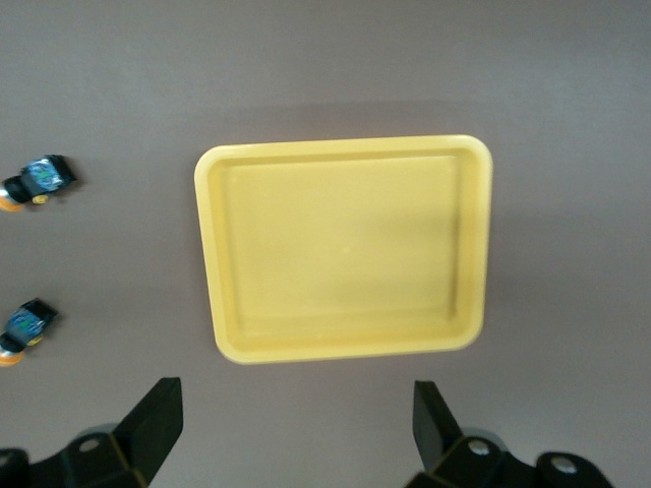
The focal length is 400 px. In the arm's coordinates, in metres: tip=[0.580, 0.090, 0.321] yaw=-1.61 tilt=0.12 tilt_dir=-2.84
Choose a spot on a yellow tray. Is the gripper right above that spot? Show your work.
Yellow tray: at (219, 341)
Spot straight below the gripper: (305, 235)
Offset right in the image: about -0.109 m
Offset up in the image: about -0.125 m
Image right, in the arm's axes = (cos(yaw), sin(yaw)) = (cos(-1.61), sin(-1.61)) = (-0.039, -0.999)
Image up, in the arm's axes = (-sin(yaw), cos(yaw)) = (0.999, -0.039)
Move = offset right * image right + offset up * image up = -0.109 * (-0.039, -0.999) + (-0.125) * (0.999, -0.039) = (-0.121, 0.114) m
Goal = tip + move = (0.580, 0.090) + (-0.121, 0.114) = (0.459, 0.204) m
Length of the move = sqrt((-0.121)^2 + 0.114^2) = 0.166 m
Lined up (within 0.02 m)? 0.166 >= 0.02, so no
